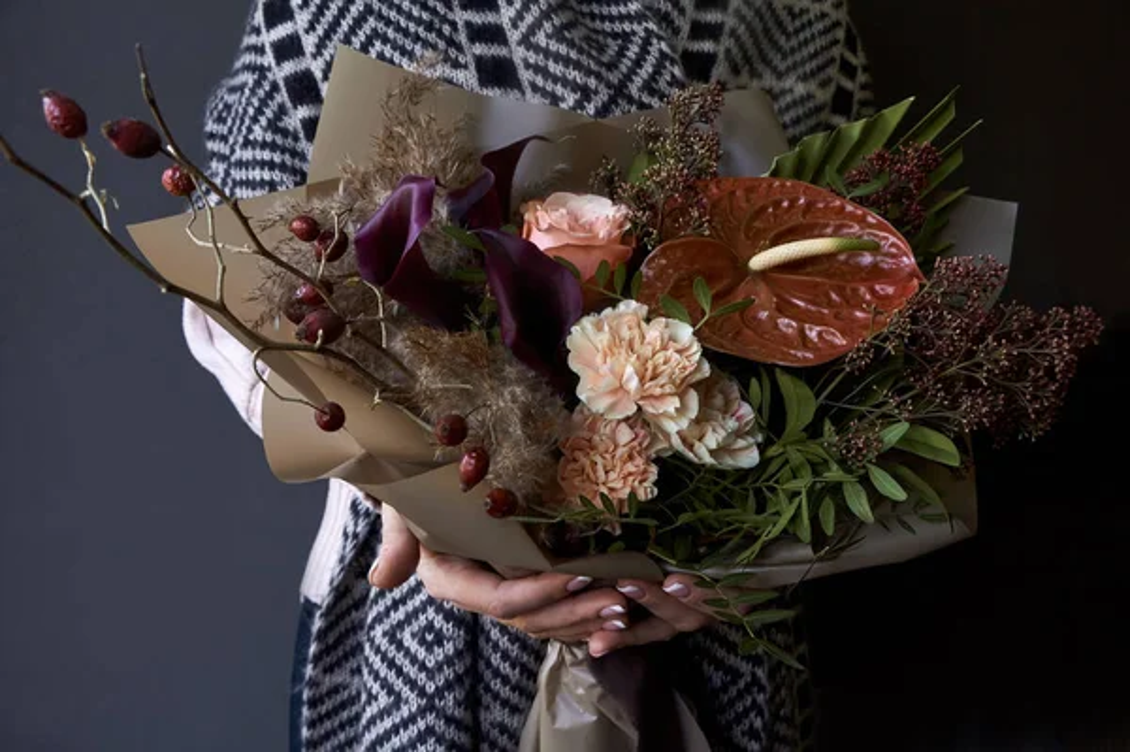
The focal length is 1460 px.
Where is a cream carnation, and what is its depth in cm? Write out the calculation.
Pixel: (637, 366)
Edge pixels: (571, 332), (697, 396)
Size in pixels = sqrt((697 - 571)^2 + (396 - 332)^2) = 141 px
Actual size ≈ 6.9 cm
Distance from the camera = focal length * actual size / size in pixels = 1460 * 6.9 / 141 = 71.4 cm
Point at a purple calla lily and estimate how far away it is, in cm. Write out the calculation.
Pixel: (532, 302)
Edge pixels: (505, 232), (565, 389)
Size in pixels = sqrt((565 - 505)^2 + (389 - 232)^2) = 168 px
Actual size ≈ 8.2 cm
Distance from the camera = focal length * actual size / size in pixels = 1460 * 8.2 / 168 = 71.3 cm
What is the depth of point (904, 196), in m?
0.79
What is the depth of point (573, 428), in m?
0.74
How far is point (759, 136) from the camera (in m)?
0.84
